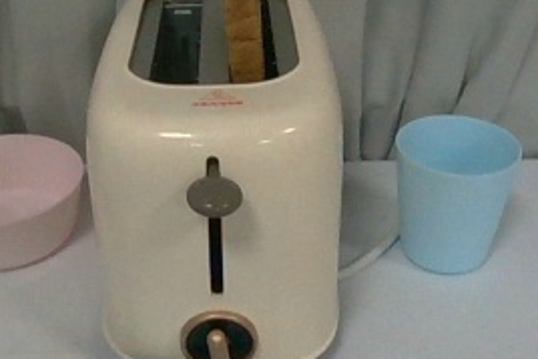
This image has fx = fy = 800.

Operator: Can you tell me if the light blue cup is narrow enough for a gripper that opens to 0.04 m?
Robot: nope
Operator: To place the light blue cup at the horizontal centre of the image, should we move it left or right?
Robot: left
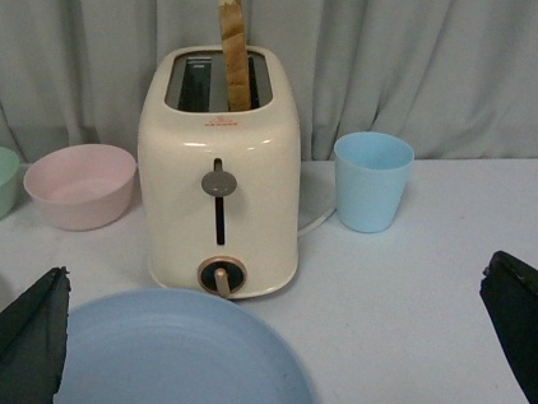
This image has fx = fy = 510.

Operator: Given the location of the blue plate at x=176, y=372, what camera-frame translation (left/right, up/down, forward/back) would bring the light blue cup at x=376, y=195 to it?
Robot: 0.181 m to the left, 0.121 m down and 0.109 m back
